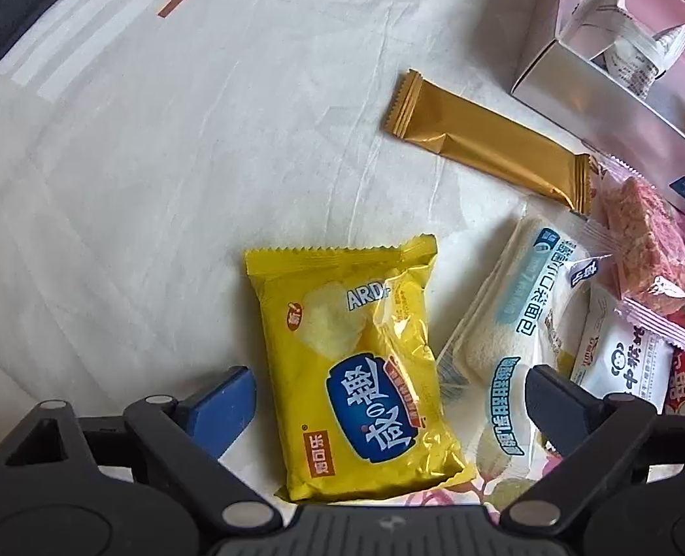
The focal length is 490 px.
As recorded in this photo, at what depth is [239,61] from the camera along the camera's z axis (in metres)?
0.199

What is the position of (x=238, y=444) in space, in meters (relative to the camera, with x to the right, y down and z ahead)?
(-0.035, 0.055, 0.152)

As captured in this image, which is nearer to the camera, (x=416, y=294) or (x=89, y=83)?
(x=416, y=294)

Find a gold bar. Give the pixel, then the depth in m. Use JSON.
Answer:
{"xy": [484, 142], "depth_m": 0.209}

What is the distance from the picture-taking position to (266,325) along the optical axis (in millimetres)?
157

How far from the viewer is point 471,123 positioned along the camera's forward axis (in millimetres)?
212

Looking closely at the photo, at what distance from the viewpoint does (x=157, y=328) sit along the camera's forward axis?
15.8cm

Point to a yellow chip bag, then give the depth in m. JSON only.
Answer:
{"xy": [362, 371], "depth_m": 0.146}

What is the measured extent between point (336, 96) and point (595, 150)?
5.82 inches

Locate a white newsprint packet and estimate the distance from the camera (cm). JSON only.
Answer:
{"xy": [623, 29], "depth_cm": 21.1}

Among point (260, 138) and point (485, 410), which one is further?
point (260, 138)

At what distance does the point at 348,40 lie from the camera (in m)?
0.217

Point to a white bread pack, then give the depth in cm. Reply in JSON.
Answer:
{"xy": [517, 324], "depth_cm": 16.7}

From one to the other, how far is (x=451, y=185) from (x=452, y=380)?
0.086 m

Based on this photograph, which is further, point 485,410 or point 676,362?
point 676,362

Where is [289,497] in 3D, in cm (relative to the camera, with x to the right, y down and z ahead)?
(-1.8, 7.2, 14.9)

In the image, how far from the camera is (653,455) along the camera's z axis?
0.079 meters

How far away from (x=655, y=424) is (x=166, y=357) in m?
0.143

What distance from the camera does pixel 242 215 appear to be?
17.8 centimetres

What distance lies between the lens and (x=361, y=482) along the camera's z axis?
140mm

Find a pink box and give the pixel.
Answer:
[649,102]

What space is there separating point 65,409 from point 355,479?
0.288ft
